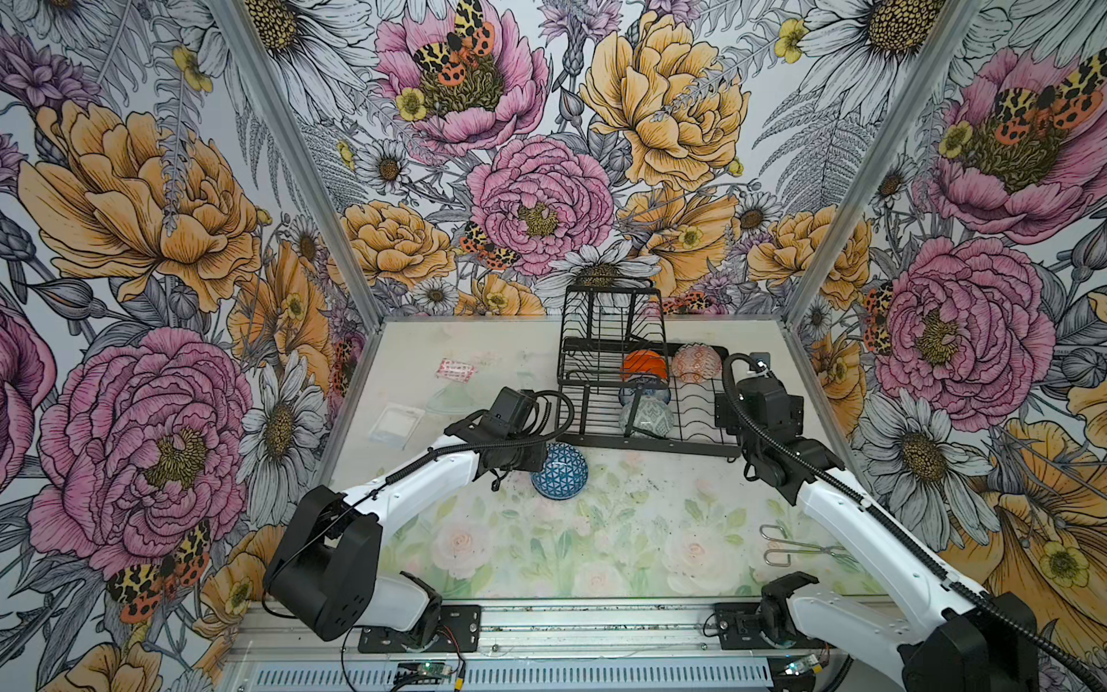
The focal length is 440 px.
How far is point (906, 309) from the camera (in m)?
0.871
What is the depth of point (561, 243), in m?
1.096
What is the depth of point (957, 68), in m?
0.750
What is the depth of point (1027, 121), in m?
0.641
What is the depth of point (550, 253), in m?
1.115
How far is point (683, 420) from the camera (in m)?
1.014
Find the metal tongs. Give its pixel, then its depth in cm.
(761, 527), 86.8 cm
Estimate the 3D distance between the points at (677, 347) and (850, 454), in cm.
47.1
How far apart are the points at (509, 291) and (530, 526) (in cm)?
62.5
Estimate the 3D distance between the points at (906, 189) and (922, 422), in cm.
45.7
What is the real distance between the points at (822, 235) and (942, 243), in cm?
31.9
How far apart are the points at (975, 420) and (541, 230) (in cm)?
91.0
